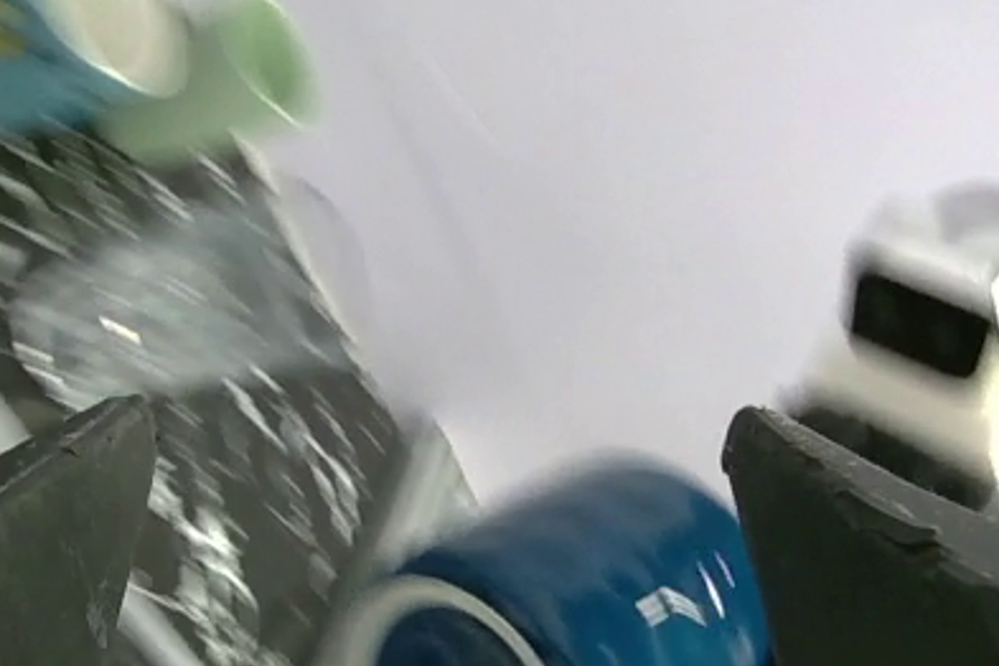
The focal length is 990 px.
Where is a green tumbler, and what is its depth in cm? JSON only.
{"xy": [252, 85], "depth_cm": 51.6}
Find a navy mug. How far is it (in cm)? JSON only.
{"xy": [557, 664], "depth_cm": 20.8}
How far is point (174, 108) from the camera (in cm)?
53.5
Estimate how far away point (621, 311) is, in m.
0.797
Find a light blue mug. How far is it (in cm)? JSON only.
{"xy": [31, 8], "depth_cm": 37.5}
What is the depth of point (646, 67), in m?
0.708
